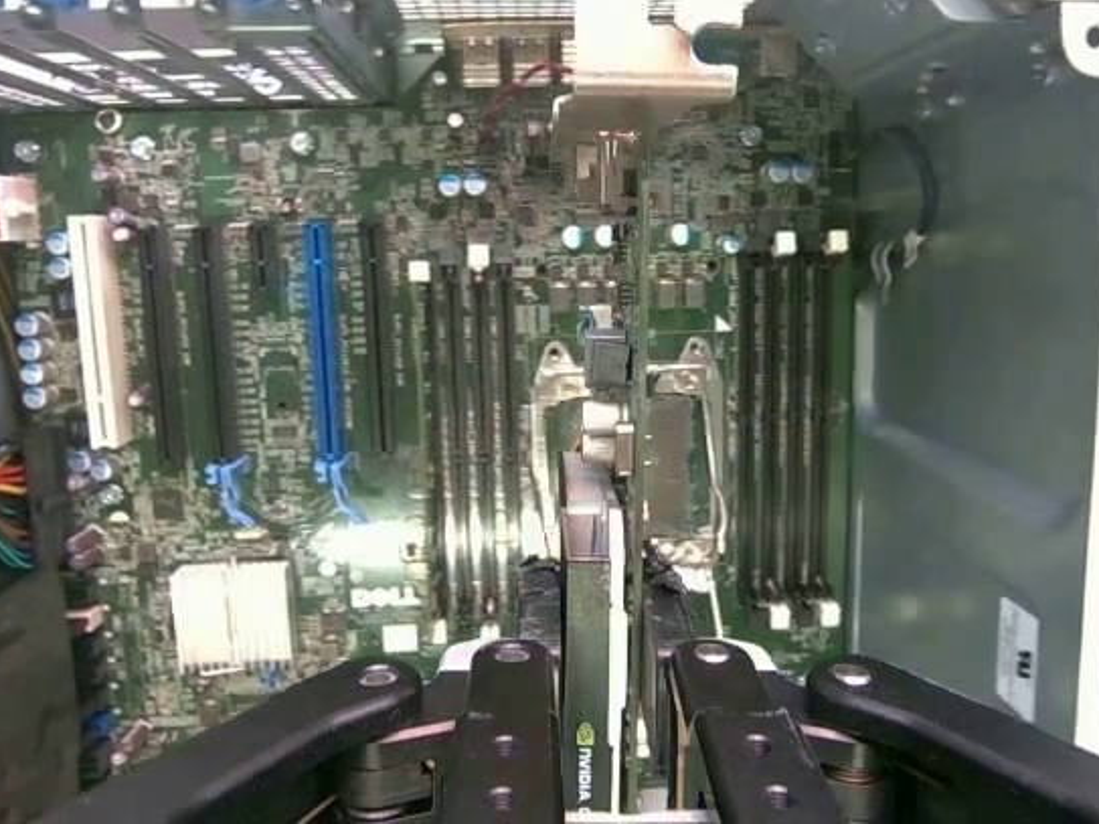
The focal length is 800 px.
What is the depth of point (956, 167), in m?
0.24
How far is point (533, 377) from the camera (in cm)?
31.2
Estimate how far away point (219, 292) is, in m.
0.30
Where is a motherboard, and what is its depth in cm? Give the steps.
Pixel: (347, 302)
Opposite edges: (70, 436), (851, 365)
Size in the image = sqrt((851 - 70)**2 + (436 - 365)**2) = 784 px
True size ~ 30.5 cm
Distance from the camera = focal length * true size / size in the image = 800 * 30.5 / 784 = 31.1 cm
